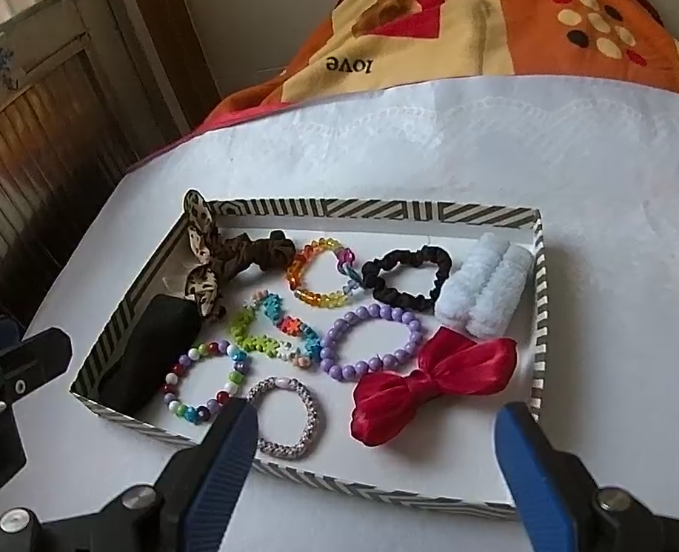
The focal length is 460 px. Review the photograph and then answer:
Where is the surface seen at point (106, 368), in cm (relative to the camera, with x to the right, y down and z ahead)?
(-19.7, 7.6, 34.2)

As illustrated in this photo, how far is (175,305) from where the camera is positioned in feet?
1.140

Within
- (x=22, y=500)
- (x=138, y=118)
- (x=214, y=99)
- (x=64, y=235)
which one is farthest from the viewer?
(x=214, y=99)

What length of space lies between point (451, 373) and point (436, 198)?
0.180 metres

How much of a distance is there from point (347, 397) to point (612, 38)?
0.501 meters

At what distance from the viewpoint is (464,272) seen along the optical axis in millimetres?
299

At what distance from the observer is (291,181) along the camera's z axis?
0.443 meters

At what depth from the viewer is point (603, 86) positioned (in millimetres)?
377

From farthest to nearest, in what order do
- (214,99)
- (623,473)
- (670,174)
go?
(214,99) → (670,174) → (623,473)

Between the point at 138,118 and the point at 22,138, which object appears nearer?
the point at 22,138

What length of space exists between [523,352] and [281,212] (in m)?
0.248

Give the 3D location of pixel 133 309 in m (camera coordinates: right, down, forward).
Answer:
(-0.183, 0.028, 0.373)

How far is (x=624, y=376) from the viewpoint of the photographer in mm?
252

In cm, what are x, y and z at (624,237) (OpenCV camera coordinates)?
(24.0, -3.4, 32.8)

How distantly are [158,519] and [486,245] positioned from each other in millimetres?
285

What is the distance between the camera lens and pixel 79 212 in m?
0.621

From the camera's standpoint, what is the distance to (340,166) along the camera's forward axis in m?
0.433

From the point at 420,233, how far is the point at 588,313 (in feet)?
0.506

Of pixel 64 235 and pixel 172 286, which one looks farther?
pixel 64 235

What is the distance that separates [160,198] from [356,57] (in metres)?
0.282

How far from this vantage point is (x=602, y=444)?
22.7 centimetres

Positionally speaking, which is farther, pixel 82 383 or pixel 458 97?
pixel 458 97

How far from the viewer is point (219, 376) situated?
0.330 m
